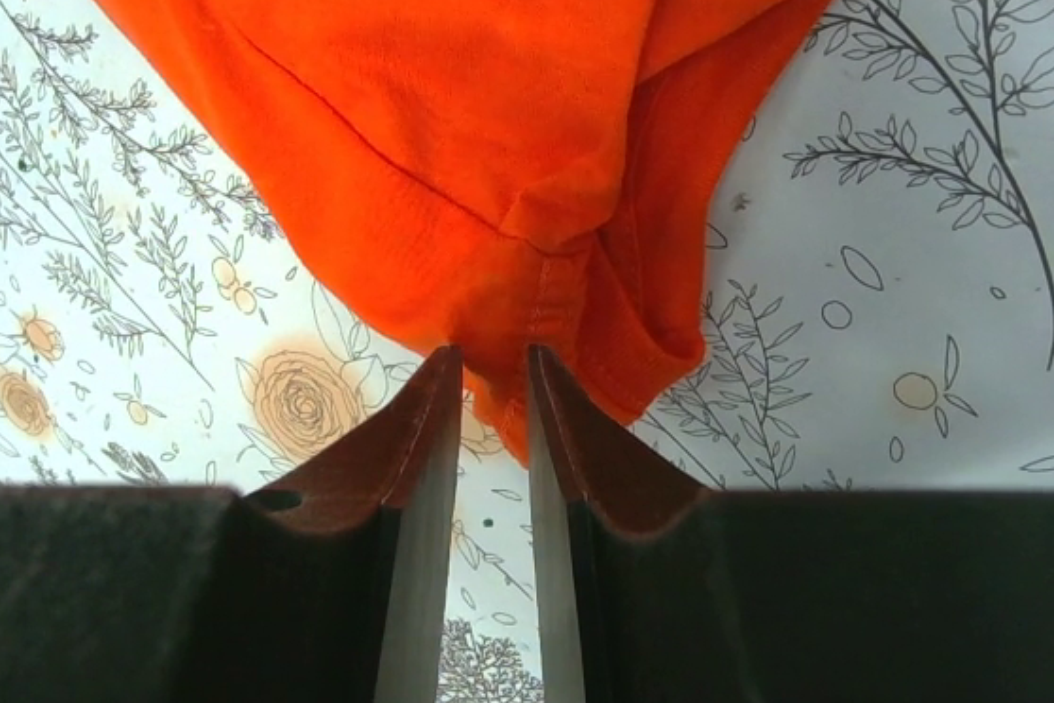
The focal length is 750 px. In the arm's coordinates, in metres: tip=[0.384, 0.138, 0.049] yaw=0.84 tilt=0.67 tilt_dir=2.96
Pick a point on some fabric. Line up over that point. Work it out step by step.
Fabric: at (512, 23)
Where the gripper would land: (503, 351)
Error right in the picture ≈ -0.001 m
Error up in the picture ≈ 0.065 m
Picture right, in the arm's axes = (cos(yaw), sin(yaw)) = (cos(0.84), sin(0.84)) = (0.667, 0.745)
Picture up, in the arm's axes = (-sin(yaw), cos(yaw)) = (-0.745, 0.667)
Move = error right × picture right + error up × picture up = -0.001 × (0.667, 0.745) + 0.065 × (-0.745, 0.667) = (-0.049, 0.043) m
Target = tip + move = (0.384, 0.138) + (-0.049, 0.043) = (0.335, 0.181) m
Distance to move = √((-0.049)² + 0.043²) = 0.065 m
Lined up before the move (within 0.02 m)? 0.065 ≥ 0.02, so no
